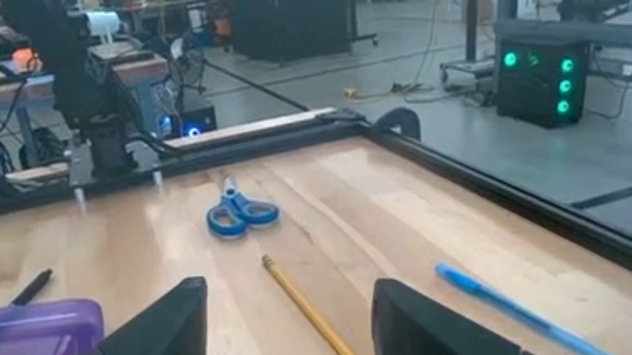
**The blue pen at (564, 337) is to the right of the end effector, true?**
yes

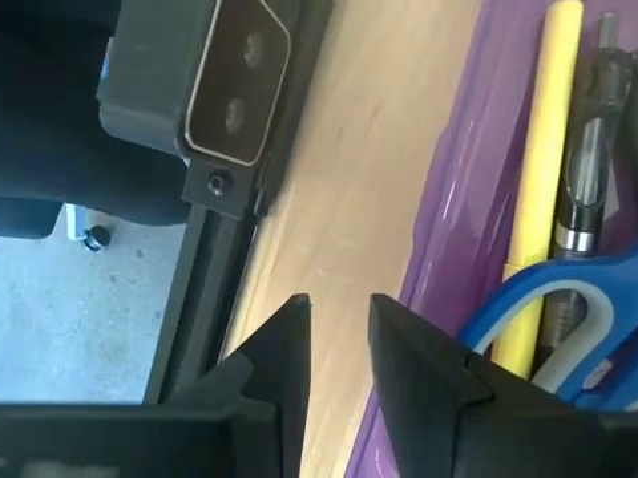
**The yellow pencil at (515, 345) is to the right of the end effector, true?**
yes

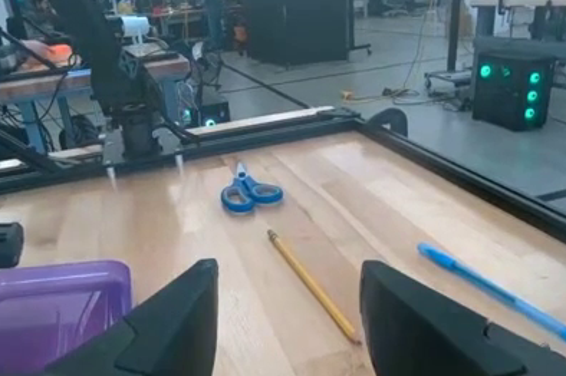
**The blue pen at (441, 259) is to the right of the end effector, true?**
yes

